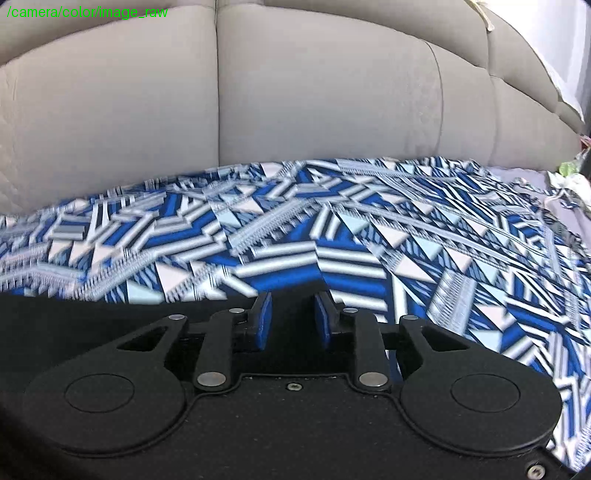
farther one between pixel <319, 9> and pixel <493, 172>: Pixel <493, 172>
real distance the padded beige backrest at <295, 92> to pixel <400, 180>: 0.209 m
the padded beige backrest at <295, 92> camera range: 0.352 m
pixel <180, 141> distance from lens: 0.335 m
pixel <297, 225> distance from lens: 0.304 m
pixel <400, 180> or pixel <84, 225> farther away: Pixel <400, 180>
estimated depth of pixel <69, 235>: 0.250 m
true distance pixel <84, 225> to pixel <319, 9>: 0.456 m
